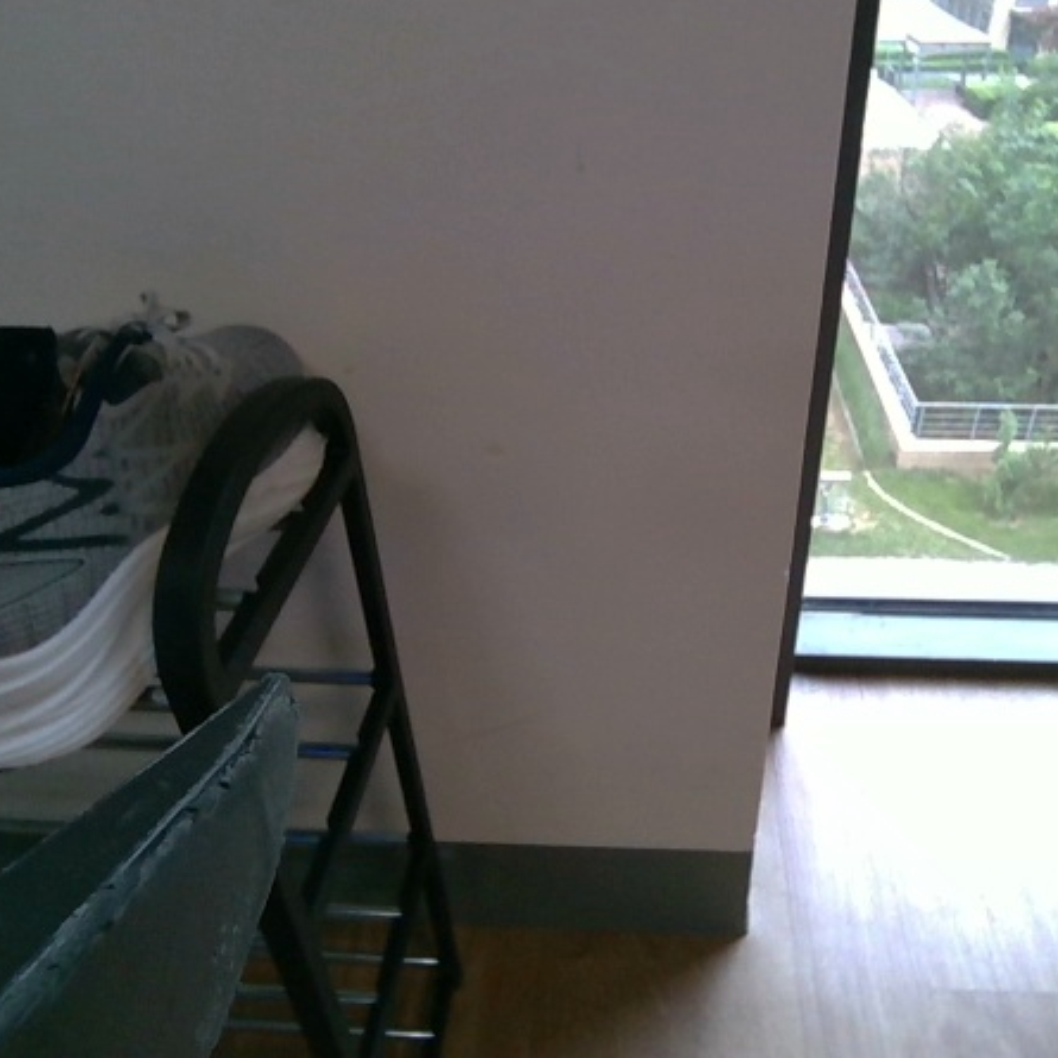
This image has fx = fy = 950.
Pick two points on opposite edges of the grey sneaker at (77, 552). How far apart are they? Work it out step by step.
Real size ~ 14.8 cm
Edges: (77, 334), (77, 747)
Size in the image = 747 - 334 = 413 px
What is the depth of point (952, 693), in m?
1.067
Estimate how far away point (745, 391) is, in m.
0.521
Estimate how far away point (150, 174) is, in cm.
45.6
